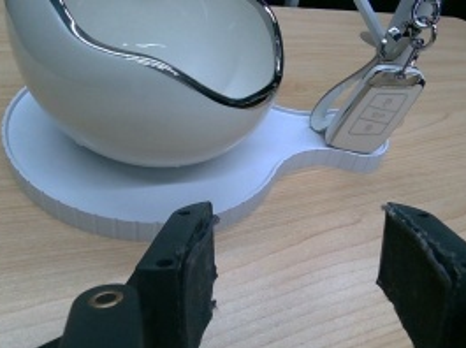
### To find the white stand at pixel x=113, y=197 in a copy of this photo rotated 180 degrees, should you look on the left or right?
right

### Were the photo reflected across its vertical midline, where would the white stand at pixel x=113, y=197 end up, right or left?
right

